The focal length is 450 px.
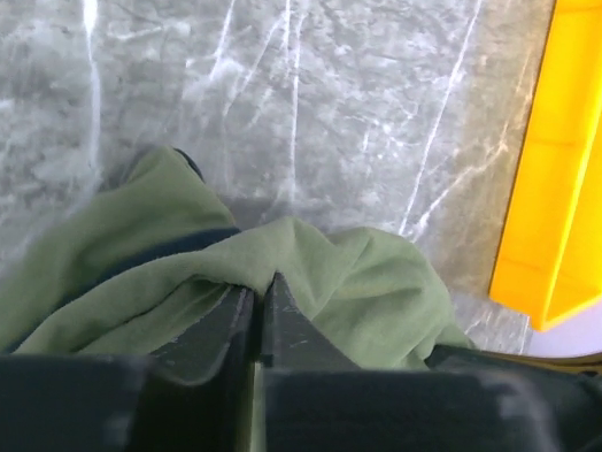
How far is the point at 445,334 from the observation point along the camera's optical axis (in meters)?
0.262

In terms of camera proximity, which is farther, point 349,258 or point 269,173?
point 269,173

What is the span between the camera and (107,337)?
0.158 metres

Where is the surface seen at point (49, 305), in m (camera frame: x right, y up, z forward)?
(-0.097, -0.031, 0.168)

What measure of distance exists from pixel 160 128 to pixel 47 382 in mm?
178

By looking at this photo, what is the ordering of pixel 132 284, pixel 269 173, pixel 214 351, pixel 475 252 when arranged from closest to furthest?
pixel 214 351
pixel 132 284
pixel 269 173
pixel 475 252

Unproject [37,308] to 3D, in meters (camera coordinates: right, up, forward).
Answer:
(-0.100, -0.031, 0.166)

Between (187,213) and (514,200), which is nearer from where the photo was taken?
(187,213)

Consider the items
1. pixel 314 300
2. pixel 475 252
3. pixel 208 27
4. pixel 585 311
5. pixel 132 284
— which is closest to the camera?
pixel 132 284

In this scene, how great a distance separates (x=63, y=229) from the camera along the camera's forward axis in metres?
0.172

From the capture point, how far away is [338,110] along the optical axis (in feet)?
0.891

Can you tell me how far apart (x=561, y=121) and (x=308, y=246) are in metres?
0.380

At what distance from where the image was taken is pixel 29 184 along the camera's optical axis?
0.540ft

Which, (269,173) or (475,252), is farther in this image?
(475,252)

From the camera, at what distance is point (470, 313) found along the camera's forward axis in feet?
1.570

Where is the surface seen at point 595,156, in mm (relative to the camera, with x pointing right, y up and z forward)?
(394, 92, 613)

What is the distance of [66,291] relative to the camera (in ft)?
0.559

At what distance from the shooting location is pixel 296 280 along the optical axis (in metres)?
0.165

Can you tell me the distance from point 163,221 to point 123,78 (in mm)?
60

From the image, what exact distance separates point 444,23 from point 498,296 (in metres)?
0.297

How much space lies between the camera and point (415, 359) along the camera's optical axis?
0.845ft

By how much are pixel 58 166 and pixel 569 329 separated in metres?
0.695

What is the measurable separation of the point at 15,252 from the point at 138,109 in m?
0.075
